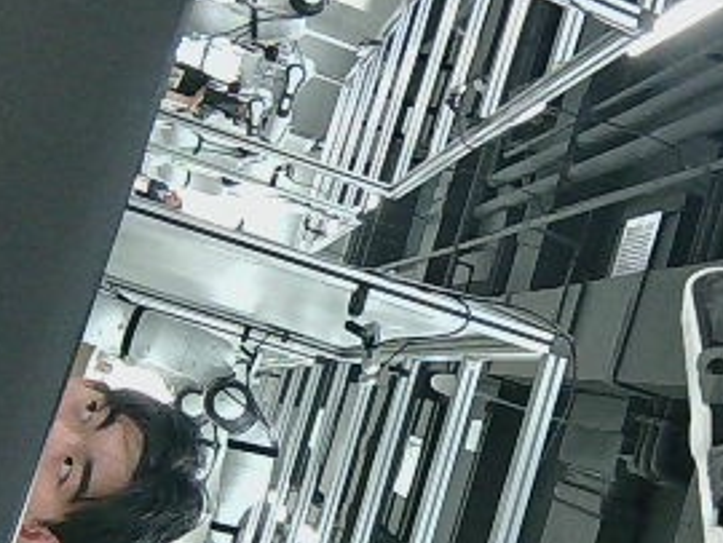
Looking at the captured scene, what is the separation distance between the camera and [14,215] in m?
0.575

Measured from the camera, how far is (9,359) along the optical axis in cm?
56.7

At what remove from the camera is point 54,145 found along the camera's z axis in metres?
0.581

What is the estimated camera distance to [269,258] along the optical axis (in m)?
2.235

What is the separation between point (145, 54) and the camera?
1.939ft

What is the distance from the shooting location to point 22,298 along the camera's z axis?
0.571m

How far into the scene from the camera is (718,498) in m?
0.191
